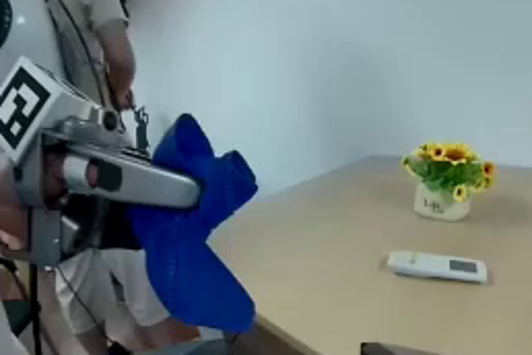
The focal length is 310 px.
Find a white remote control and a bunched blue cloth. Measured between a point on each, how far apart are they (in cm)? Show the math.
White remote control: pixel (438, 267), depth ~ 45.7 cm
Bunched blue cloth: pixel (198, 217), depth ~ 22.7 cm
Difference across the image ~ 30.9 cm
Depth difference = 45.7 - 22.7 = 23.0 cm
Total distance = sqrt(difference across the image**2 + depth difference**2) = sqrt(30.9**2 + 23.0**2) = 38.5 cm
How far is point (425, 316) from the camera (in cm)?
37.5
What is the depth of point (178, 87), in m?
2.45
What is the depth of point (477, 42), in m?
0.92
